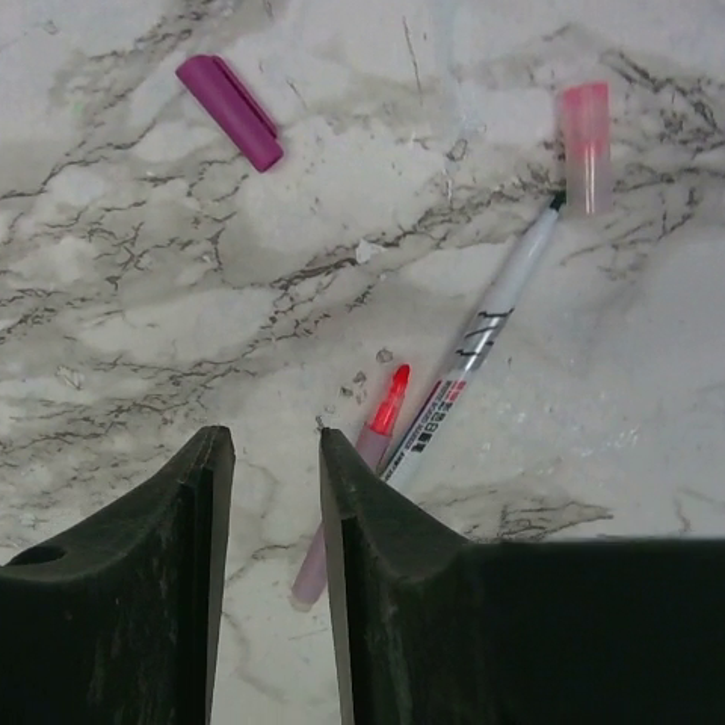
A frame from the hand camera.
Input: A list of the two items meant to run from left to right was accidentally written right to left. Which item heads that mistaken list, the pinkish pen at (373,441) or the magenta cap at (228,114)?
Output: the pinkish pen
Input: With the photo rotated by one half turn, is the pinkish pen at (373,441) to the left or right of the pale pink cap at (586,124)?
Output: right
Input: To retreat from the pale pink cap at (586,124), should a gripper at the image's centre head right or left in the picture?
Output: left
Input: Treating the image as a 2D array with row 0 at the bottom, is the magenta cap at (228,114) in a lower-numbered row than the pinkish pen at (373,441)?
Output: no
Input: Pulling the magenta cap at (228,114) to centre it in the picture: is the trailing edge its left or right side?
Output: left
